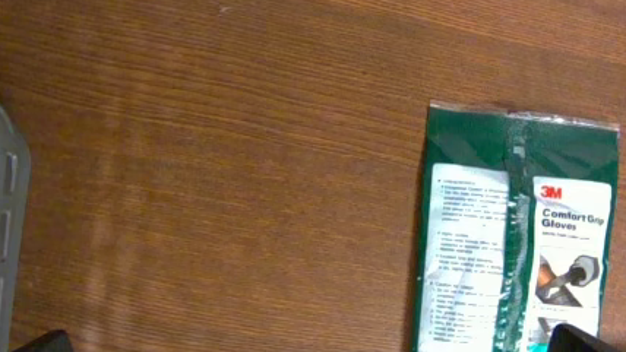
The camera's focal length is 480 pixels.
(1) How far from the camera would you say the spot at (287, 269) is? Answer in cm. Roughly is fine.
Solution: 32
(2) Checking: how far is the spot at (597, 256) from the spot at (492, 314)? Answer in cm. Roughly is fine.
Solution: 9
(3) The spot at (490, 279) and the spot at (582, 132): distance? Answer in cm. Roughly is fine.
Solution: 13
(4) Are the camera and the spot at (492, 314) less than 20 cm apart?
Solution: No.
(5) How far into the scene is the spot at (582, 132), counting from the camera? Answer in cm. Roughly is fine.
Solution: 34
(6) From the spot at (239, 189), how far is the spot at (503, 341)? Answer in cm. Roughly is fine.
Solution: 20
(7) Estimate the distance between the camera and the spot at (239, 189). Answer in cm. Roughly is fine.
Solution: 32
